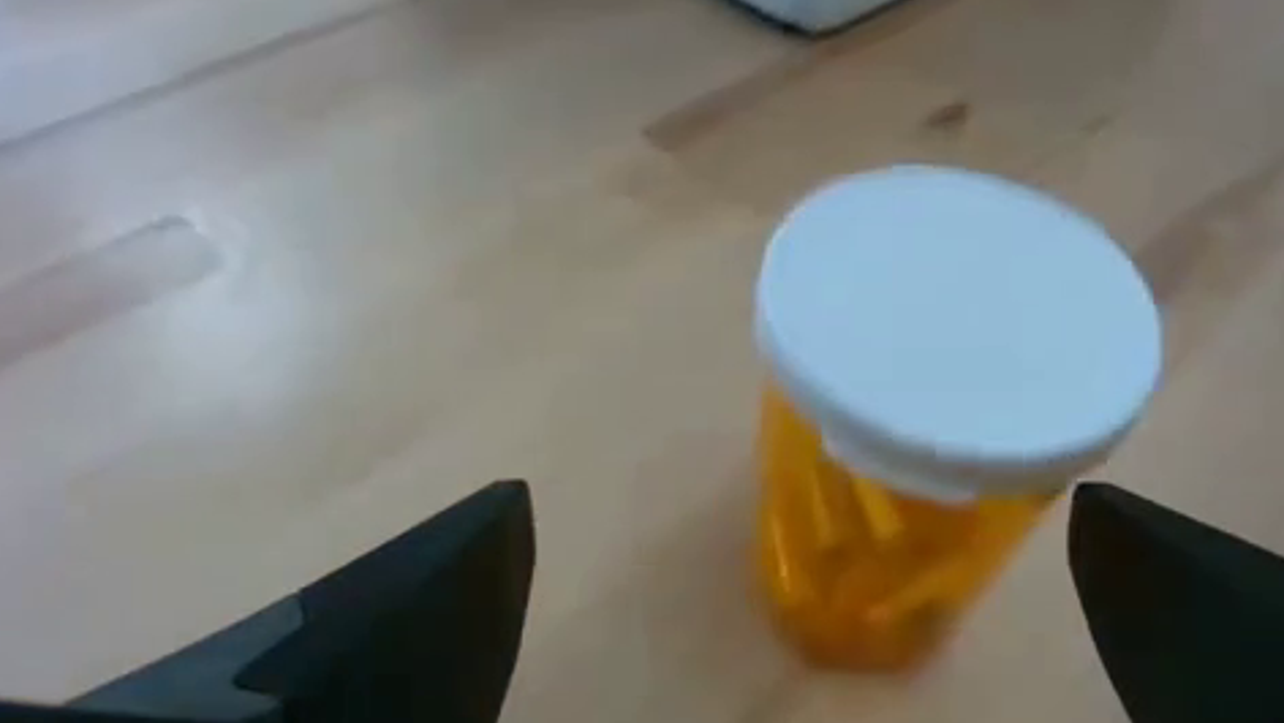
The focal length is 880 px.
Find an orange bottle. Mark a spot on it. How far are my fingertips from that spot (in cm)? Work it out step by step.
Where the fingertips would meet: at (807, 522), depth ≈ 11.0 cm
Orange bottle: at (956, 316), depth ≈ 9.6 cm
Ahead = object depth - fingertip depth = 9.6 - 11.0 = -1.4 cm
Right of the fingertips ≈ 1.5 cm
Down from the fingertips ≈ -2.5 cm
Straight-line distance = sqrt(ahead^2 + right^2 + down^2) = sqrt((-1.4)^2 + 1.5^2 + (-2.5)^2) = 3.2 cm
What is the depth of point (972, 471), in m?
0.087
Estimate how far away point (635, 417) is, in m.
0.175
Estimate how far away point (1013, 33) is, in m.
0.275
